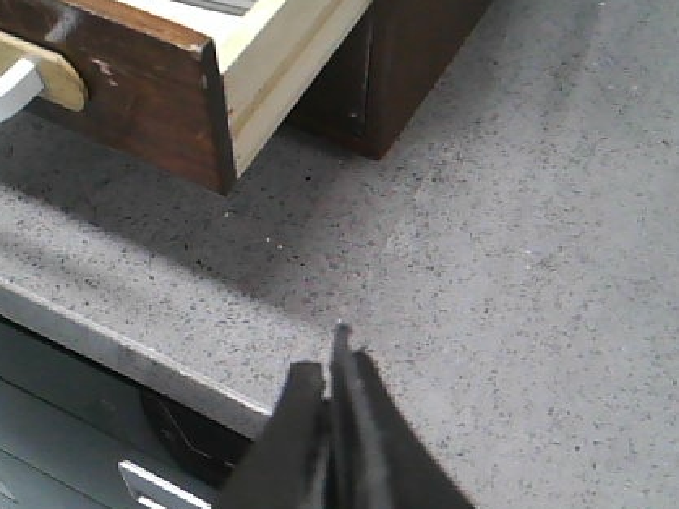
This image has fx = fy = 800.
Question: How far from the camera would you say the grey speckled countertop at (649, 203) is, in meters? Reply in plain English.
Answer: In this image, the depth of the grey speckled countertop at (649, 203) is roughly 0.47 meters.

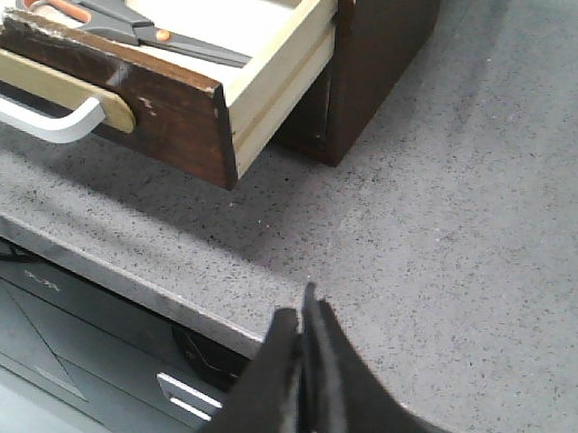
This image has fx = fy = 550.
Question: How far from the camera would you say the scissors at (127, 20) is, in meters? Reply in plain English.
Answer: In this image, the depth of the scissors at (127, 20) is roughly 0.39 meters.

